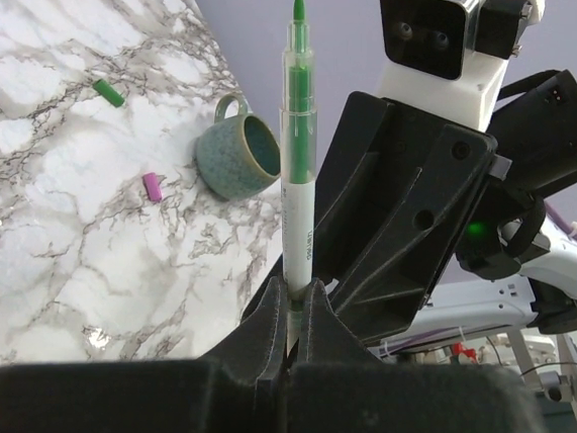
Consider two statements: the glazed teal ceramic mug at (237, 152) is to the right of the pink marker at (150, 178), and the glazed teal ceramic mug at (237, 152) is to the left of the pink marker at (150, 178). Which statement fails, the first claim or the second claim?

The second claim.

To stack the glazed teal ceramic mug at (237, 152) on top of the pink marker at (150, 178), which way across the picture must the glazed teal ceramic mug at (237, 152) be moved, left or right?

Left.

